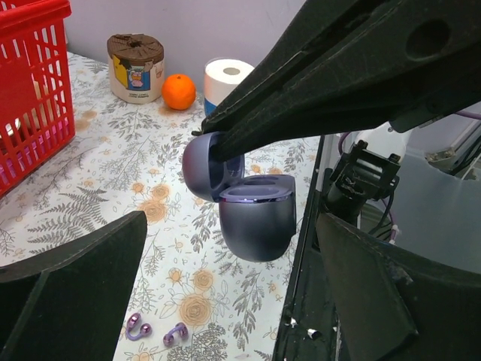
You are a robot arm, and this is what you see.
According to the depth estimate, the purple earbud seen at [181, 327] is 34 centimetres from the camera.
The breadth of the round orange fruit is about 7 centimetres.
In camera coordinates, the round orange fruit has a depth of 63 centimetres.
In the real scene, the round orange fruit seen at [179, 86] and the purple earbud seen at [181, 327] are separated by 47 centimetres, point to point.
